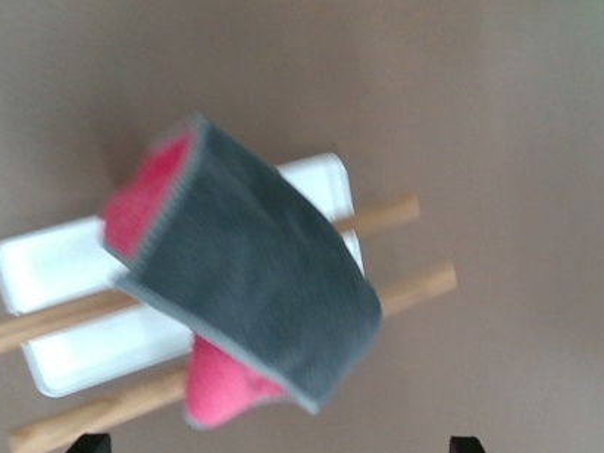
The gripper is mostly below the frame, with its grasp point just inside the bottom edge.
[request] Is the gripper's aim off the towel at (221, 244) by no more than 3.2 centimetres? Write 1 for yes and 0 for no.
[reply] 0
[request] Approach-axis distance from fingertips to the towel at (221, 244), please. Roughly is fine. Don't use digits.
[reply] Eight centimetres.
